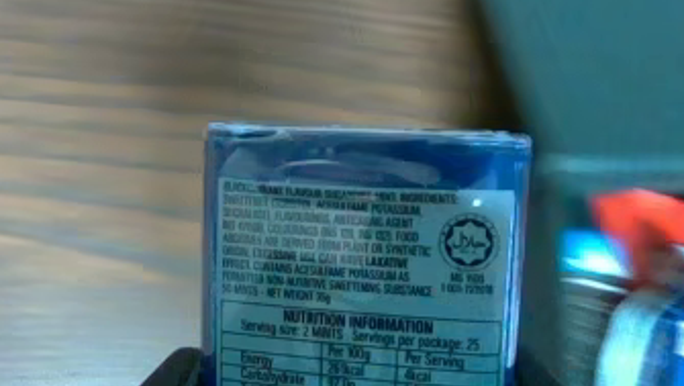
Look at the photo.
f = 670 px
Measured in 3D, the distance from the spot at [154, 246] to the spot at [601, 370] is 5.9 in.
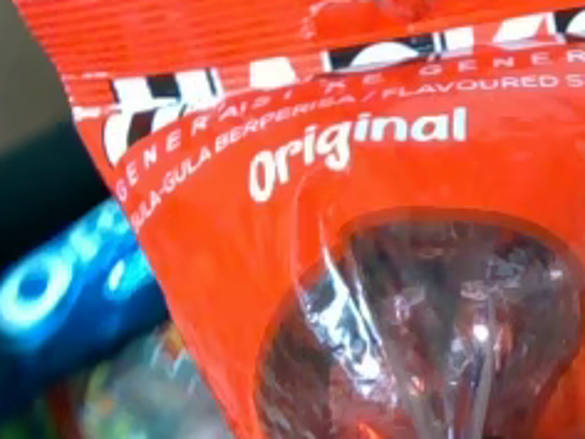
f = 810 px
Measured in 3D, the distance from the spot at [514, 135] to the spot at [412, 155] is 0.6 in.
